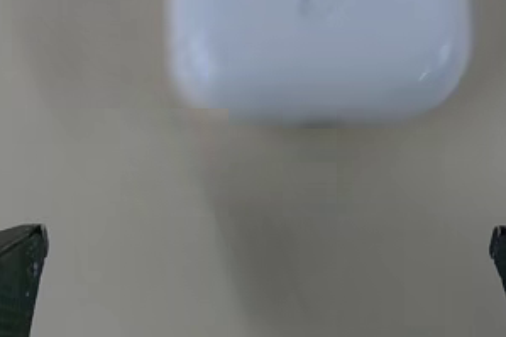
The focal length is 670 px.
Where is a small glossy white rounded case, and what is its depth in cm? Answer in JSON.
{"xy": [305, 29], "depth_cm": 9.9}
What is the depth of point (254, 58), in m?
0.100
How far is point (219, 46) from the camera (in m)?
0.101
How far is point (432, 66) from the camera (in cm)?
9.7
